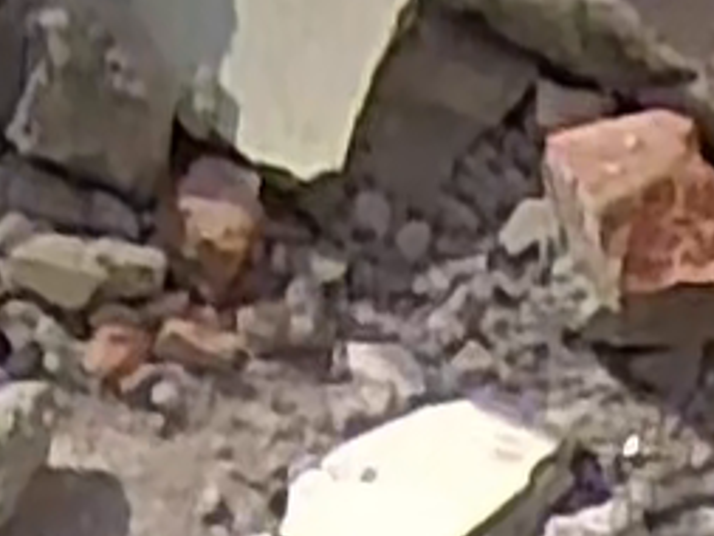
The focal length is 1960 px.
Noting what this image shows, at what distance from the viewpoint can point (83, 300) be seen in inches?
30.09

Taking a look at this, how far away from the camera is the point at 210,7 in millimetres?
809

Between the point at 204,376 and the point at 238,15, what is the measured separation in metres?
0.154

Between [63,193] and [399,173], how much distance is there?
0.137m

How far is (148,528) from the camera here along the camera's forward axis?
28.01 inches

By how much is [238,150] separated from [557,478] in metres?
0.198

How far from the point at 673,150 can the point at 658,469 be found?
4.99 inches

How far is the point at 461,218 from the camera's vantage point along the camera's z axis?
31.53 inches

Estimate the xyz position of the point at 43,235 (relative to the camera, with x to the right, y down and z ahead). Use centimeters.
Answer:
(-12.4, -1.3, 77.8)

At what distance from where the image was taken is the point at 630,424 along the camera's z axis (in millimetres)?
751

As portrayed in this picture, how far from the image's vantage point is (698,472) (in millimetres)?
735

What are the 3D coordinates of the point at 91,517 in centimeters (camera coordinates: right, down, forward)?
(-9.7, 9.2, 71.9)

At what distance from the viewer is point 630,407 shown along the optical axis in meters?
0.759

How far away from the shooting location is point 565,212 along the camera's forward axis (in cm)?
76.7

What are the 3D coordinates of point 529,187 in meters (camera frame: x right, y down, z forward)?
(0.072, -0.034, 0.821)

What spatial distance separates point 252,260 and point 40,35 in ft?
0.407

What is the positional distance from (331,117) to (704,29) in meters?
0.166

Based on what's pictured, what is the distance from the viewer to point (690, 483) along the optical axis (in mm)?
726

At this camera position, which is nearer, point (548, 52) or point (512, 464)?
point (512, 464)
